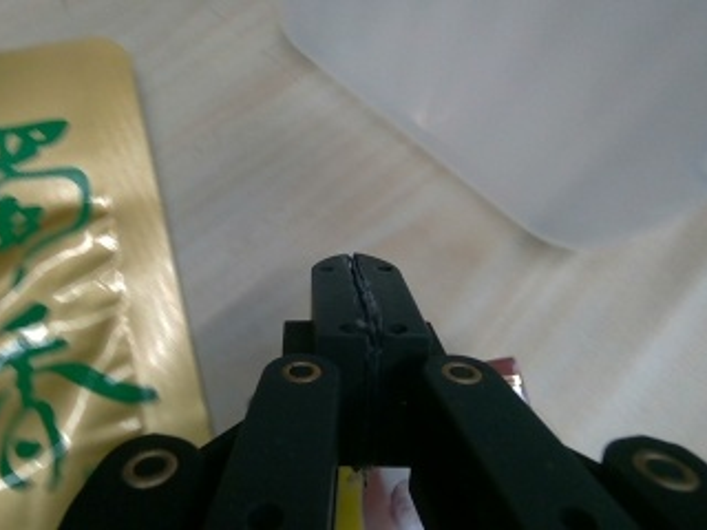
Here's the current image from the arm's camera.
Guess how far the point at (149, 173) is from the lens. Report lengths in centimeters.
Depth: 13.2 centimeters.
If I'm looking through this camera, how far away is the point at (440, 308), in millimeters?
It's roughly 135 millimeters from the lens.
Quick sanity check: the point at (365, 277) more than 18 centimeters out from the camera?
Nope.
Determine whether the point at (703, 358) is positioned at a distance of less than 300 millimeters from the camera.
Yep.
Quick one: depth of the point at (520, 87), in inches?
4.2 inches.
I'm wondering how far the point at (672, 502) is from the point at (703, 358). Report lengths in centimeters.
Around 10.8 centimeters.
